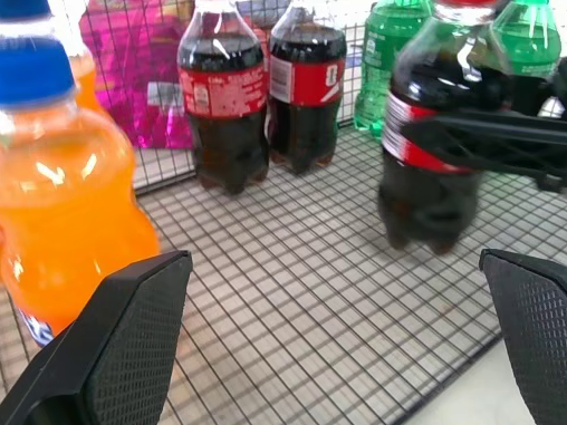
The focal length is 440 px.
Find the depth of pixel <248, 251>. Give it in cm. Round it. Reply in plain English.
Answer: Pixel <248, 251> is at a depth of 30 cm.
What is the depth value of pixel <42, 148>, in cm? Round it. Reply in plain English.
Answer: The range from the camera to pixel <42, 148> is 15 cm.
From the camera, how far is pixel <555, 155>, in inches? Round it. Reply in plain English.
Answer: The z-distance from the camera to pixel <555, 155> is 8 in.
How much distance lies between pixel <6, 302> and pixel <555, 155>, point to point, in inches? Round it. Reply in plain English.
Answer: As the crow flies, pixel <6, 302> to pixel <555, 155> is 12 in.
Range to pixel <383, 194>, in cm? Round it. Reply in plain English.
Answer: From the lens, pixel <383, 194> is about 28 cm away.
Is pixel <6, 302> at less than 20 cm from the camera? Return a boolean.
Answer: False
